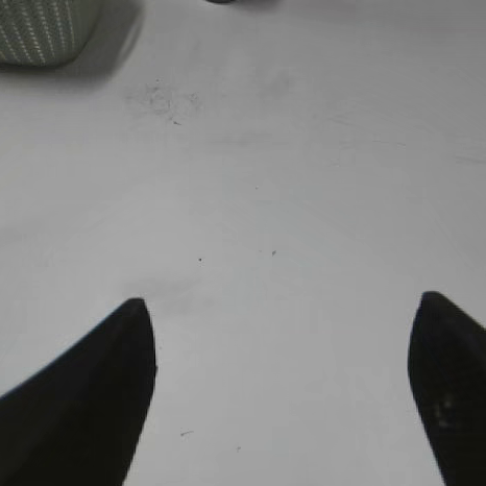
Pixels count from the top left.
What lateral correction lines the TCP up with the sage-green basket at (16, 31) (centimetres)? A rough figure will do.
Left: 20 centimetres
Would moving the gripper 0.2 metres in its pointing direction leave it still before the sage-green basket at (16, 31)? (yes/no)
Yes
